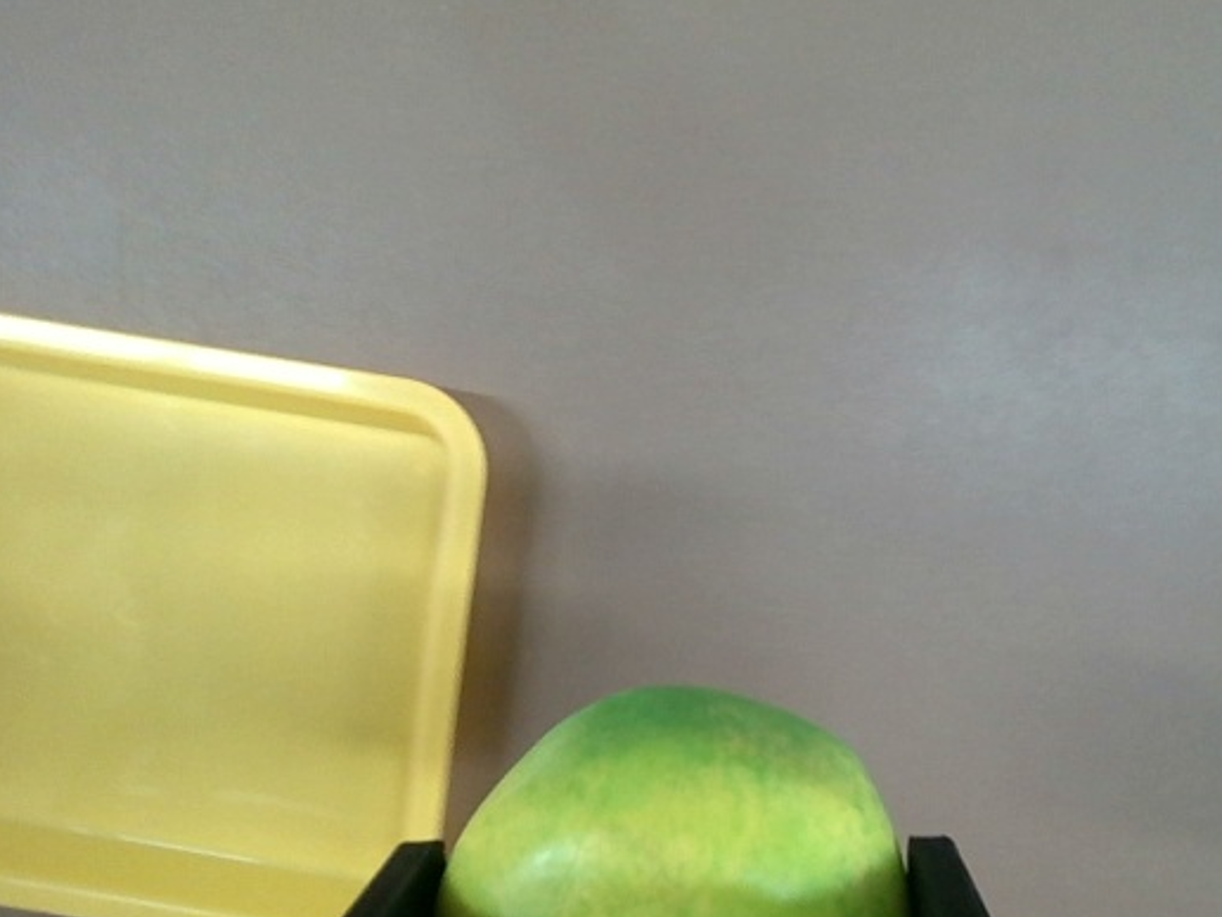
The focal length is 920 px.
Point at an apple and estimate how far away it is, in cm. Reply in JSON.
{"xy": [671, 901], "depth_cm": 12.7}
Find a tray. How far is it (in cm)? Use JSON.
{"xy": [228, 541], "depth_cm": 41.3}
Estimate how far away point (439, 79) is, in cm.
39.1
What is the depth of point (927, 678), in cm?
41.3
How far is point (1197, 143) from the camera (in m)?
0.383
